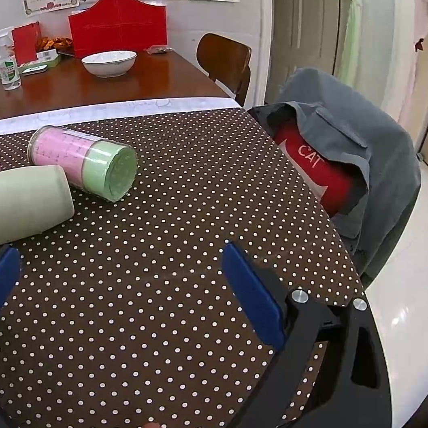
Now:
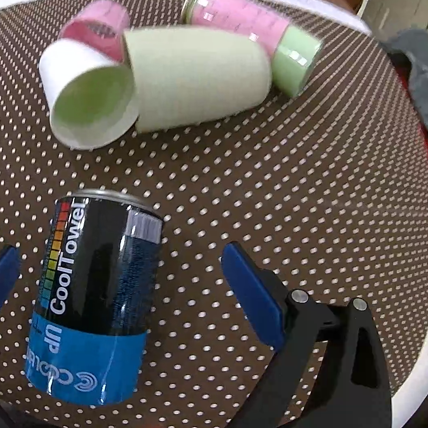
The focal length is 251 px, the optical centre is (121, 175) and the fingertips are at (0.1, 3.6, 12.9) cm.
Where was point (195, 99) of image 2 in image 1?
[11, 222]
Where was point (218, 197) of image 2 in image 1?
[40, 288]
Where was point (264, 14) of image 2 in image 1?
[76, 142]
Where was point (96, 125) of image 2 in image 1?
out of view
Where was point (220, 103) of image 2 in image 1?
[33, 222]
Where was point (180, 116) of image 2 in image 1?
[5, 236]
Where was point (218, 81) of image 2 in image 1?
[23, 206]
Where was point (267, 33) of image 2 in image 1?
[76, 157]
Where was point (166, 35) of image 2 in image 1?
out of view
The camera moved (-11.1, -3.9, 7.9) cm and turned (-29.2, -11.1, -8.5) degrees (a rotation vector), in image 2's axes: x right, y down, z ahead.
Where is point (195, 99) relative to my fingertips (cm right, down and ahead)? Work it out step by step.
Match in image 1: (11, 222)
Lens distortion: too large to triangulate
Depth ≈ 15.9 cm
Right of the camera ≈ 5.0 cm
Down from the camera ≈ -5.2 cm
Offset = (right, down, depth) - fingertips = (5.0, -5.2, 15.9) - (0.1, 3.6, 12.9) = (4.9, -8.8, 3.0) cm
If I closed now, would that point be between the fingertips? no
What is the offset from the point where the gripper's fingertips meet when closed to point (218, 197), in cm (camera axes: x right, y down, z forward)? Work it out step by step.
Match in image 1: (40, 288)
Lens distortion: too large to triangulate
Depth ≈ 17.8 cm
Right of the camera ≈ 7.3 cm
Down from the camera ≈ 1.6 cm
Offset = (right, down, depth) - fingertips = (7.3, 1.6, 17.8) - (0.1, 3.6, 12.9) = (7.2, -2.0, 4.9) cm
If I closed now, would that point be between the fingertips? no
